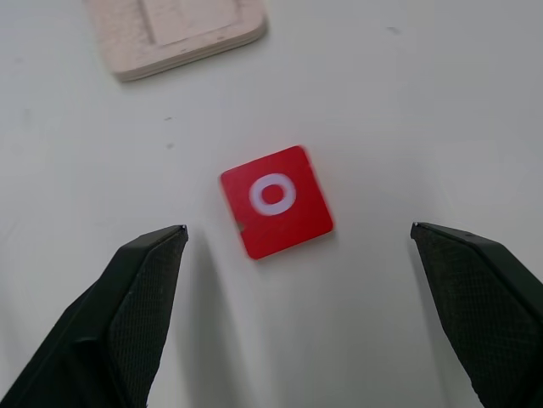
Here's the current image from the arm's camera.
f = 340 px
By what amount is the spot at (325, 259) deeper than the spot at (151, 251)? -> about 1.9 inches
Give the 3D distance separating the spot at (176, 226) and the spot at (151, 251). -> about 1.0 inches
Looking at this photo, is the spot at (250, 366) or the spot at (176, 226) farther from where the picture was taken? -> the spot at (250, 366)
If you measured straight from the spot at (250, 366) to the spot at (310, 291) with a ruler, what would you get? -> about 1.4 inches
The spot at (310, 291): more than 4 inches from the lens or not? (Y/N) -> Y
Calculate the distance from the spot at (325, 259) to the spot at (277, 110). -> about 2.4 inches
